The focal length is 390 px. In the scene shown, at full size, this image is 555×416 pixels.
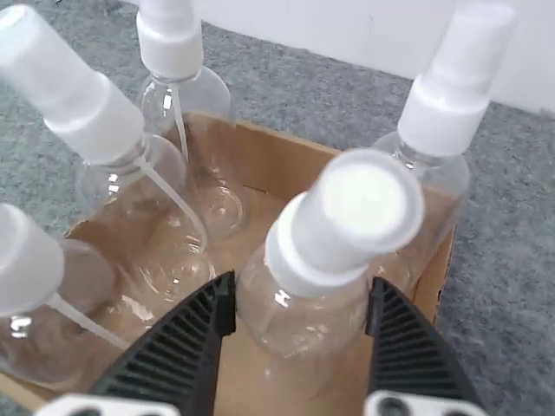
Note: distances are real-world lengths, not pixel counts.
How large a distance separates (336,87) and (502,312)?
0.652ft

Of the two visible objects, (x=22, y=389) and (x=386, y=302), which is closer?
(x=386, y=302)

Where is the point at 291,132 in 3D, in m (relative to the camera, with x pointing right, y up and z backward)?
(0.004, 0.056, -0.283)

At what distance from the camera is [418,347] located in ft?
0.307

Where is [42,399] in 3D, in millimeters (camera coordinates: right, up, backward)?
(-85, -66, -135)

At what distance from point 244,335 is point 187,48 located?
13.7 cm

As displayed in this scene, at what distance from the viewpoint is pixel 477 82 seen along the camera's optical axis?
0.353 ft

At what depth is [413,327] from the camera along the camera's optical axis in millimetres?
100

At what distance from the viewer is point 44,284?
0.100 meters

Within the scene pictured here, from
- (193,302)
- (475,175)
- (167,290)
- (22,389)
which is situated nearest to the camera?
(193,302)

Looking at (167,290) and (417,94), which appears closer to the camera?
(417,94)

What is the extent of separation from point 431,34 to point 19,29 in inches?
10.81

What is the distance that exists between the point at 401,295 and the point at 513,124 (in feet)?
0.780

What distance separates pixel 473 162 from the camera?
0.268 meters

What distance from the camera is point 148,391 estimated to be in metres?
0.078

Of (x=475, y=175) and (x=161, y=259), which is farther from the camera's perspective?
(x=475, y=175)

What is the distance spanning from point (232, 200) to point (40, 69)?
0.148 metres

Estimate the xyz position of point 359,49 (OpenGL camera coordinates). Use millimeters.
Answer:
(60, 130, -321)

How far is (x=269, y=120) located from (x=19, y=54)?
20.5cm

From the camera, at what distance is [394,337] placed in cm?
9.8

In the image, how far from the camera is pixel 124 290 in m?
0.212

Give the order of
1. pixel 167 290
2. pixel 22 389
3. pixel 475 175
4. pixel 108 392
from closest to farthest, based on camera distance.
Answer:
1. pixel 108 392
2. pixel 22 389
3. pixel 167 290
4. pixel 475 175

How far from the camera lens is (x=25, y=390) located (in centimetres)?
13.6
